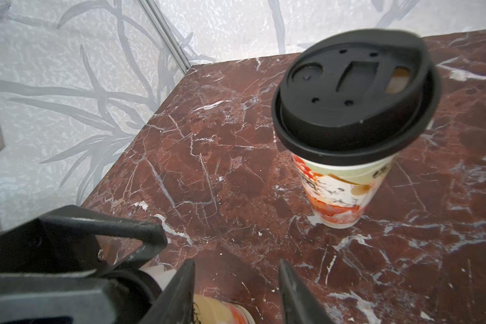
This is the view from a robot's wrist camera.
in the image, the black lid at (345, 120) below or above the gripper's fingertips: Above.
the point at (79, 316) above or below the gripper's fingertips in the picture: Below.
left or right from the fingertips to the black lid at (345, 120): Right.
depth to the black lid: 0.091 m.
